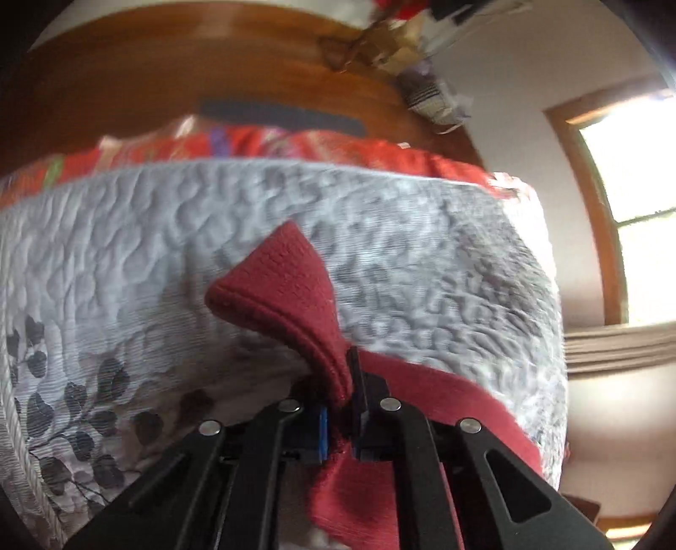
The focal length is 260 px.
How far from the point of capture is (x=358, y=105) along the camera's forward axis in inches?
47.17

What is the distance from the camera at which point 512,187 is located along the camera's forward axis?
31.17 inches

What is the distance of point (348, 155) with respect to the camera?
1.100 feet

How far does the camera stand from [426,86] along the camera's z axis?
1257 millimetres

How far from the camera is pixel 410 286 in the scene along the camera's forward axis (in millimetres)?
235

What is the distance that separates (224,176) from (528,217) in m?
1.033

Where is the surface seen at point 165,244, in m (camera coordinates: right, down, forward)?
(-0.109, -0.027, 0.136)

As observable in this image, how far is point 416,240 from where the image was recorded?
0.839 ft

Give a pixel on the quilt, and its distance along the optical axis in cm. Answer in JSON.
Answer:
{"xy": [127, 254], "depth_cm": 12.0}

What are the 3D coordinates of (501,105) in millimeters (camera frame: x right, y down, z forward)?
(1107, -1239, 1171)

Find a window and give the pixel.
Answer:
(634,203)

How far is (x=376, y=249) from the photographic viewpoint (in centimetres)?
22.7

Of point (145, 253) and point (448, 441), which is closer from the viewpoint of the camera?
point (448, 441)

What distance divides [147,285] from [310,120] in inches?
47.13

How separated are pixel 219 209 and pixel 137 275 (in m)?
0.072

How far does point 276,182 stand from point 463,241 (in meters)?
0.228

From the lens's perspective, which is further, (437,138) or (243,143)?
(437,138)

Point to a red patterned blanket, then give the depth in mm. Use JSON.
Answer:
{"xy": [296, 148], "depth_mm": 291}

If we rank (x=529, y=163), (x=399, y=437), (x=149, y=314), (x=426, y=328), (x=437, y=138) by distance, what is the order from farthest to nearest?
1. (x=437, y=138)
2. (x=529, y=163)
3. (x=426, y=328)
4. (x=149, y=314)
5. (x=399, y=437)

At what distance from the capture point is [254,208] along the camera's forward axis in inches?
6.84
